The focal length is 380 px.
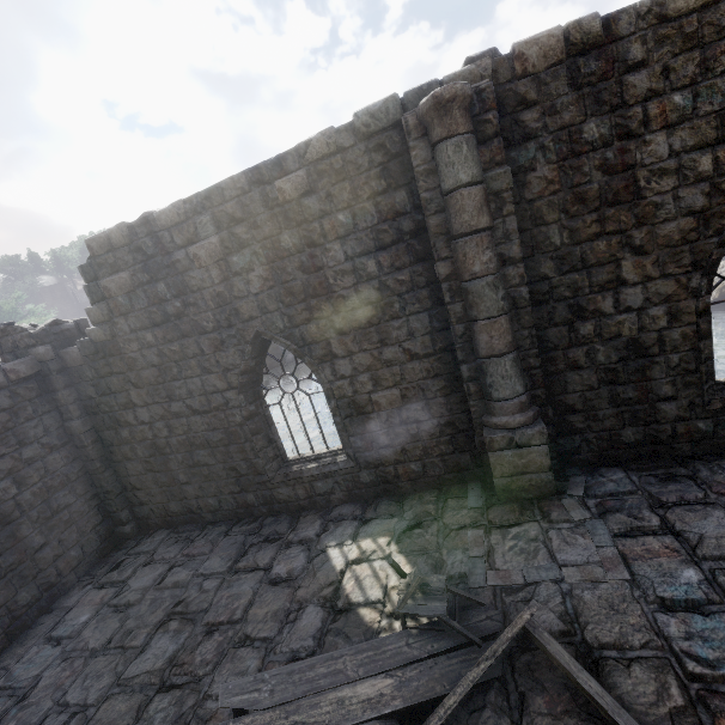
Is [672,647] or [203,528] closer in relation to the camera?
[672,647]

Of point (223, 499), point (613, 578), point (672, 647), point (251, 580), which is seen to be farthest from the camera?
point (223, 499)

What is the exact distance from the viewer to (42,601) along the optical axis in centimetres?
793

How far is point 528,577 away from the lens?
17.4ft

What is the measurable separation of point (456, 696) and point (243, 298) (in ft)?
21.6

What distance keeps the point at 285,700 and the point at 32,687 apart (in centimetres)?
528

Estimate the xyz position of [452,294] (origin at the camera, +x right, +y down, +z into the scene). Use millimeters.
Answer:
(1489, -1118, 6277)

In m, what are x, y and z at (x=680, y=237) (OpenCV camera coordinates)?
(4.75, -1.88, 5.65)

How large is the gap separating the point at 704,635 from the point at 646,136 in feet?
20.6

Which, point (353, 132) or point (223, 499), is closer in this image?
point (353, 132)

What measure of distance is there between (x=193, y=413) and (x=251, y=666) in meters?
4.95

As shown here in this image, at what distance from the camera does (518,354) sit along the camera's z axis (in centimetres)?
635

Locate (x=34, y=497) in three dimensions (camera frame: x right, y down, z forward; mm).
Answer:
(-6905, 2824, 8169)

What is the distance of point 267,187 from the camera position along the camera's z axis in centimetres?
664

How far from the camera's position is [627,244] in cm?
582

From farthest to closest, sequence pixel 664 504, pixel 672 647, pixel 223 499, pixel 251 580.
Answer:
pixel 223 499 → pixel 251 580 → pixel 664 504 → pixel 672 647

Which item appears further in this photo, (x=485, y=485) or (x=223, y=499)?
(x=223, y=499)

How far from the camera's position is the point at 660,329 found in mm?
6083

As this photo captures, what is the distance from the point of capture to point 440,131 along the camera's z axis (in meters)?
5.33

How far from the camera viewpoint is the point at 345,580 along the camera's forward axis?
6372 millimetres

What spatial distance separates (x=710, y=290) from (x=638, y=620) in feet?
15.8

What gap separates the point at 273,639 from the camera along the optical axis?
18.9 feet

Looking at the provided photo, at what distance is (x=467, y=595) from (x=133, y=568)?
742 cm
